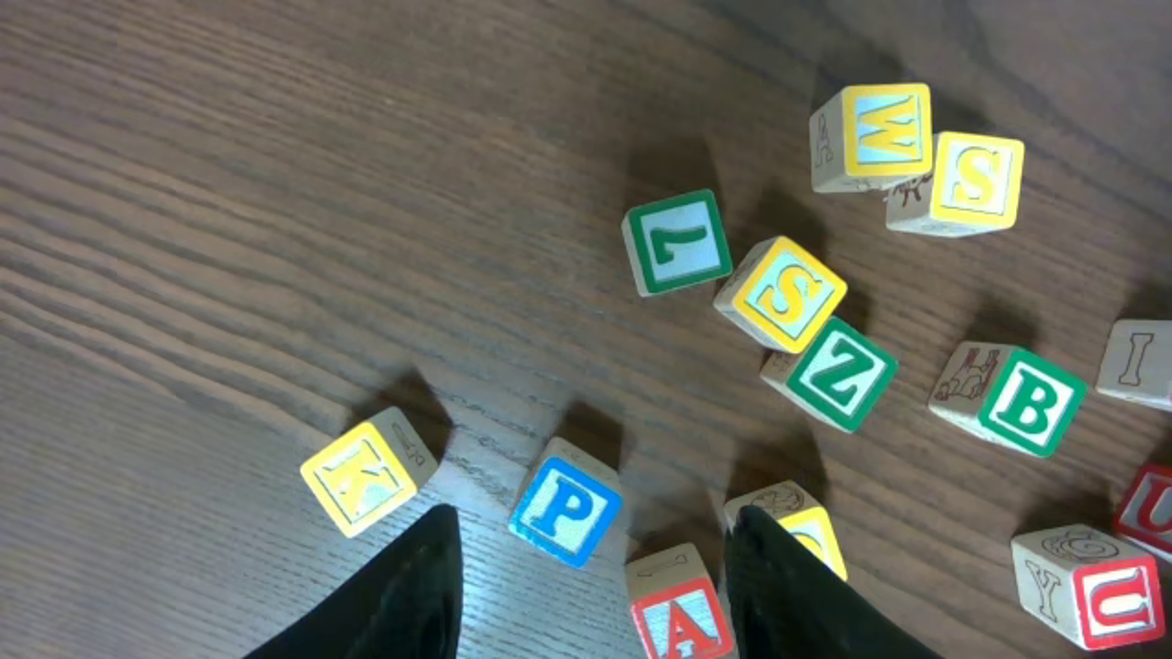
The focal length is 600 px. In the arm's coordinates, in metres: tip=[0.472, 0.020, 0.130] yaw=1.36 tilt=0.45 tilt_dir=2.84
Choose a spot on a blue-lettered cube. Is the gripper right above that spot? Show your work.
Blue-lettered cube: at (572, 495)
Going straight down, the gripper lands at: (574, 414)
Error right in the image: about -0.001 m
Error up in the image: about -0.024 m
Image right, in the arm's axes = (cos(yaw), sin(yaw)) = (cos(1.36), sin(1.36)) = (0.209, 0.978)
Image up, in the arm's axes = (-sin(yaw), cos(yaw)) = (-0.978, 0.209)
Move = error right * image right + error up * image up = -0.001 * (0.209, 0.978) + (-0.024) * (-0.978, 0.209) = (0.023, -0.006) m
Goal = tip + move = (0.472, 0.020) + (0.023, -0.006) = (0.495, 0.014) m
Length of the move = sqrt(0.023^2 + (-0.006)^2) = 0.024 m
Lined up (within 0.02 m)? 0.024 >= 0.02, so no
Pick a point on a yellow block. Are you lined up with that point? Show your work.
Yellow block: at (792, 293)
Going straight down, the gripper lands at: (574, 414)
Error right in the image: about 0.072 m
Error up in the image: about 0.045 m
Image right, in the arm's axes = (cos(yaw), sin(yaw)) = (cos(1.36), sin(1.36)) = (0.209, 0.978)
Image up, in the arm's axes = (-sin(yaw), cos(yaw)) = (-0.978, 0.209)
Move = error right * image right + error up * image up = 0.072 * (0.209, 0.978) + 0.045 * (-0.978, 0.209) = (-0.029, 0.080) m
Goal = tip + move = (0.472, 0.020) + (-0.029, 0.080) = (0.443, 0.100) m
Length of the move = sqrt((-0.029)^2 + 0.080^2) = 0.085 m
Lined up (within 0.02 m)? 0.085 >= 0.02, so no
